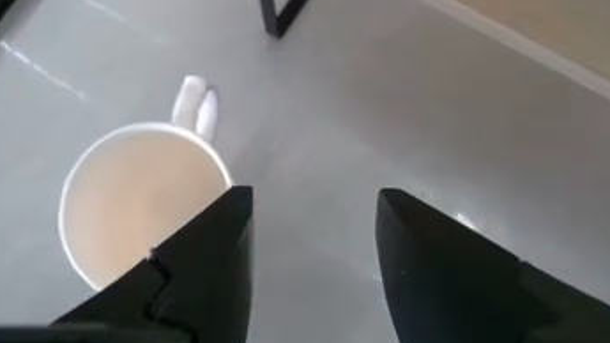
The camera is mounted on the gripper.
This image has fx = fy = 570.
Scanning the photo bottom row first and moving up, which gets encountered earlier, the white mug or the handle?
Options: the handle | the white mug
the white mug
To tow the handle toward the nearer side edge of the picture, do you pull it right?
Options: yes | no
no
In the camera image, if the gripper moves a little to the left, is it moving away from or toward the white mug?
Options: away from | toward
toward
